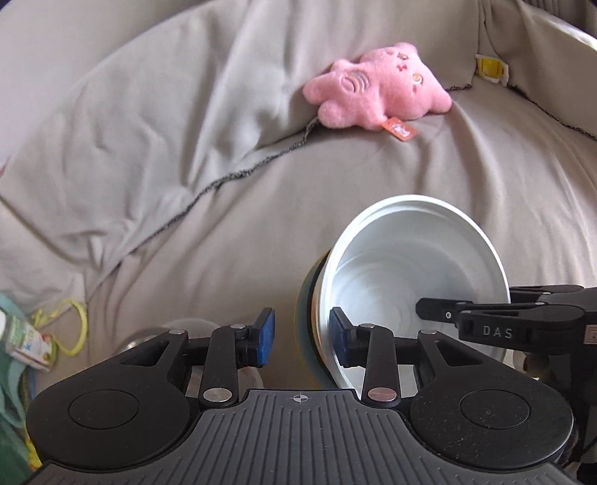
In camera coordinates, the white bowl at (414,269) has a depth of 17 centimetres.
Along the camera's viewing axis, the grey sofa cover at (187,168) is 42 centimetres out.
Between the point at (219,167) and the point at (102,414), the lens is nearest to the point at (102,414).
The point at (505,171) lies at roughly 31 centimetres from the camera.
Looking through the camera, the point at (402,284) is about 17 centimetres away.
The vector from the grey sofa cover at (187,168) to the point at (370,199) has a length of 29 centimetres.
The camera is separated from the point at (281,40) by 35 centimetres.
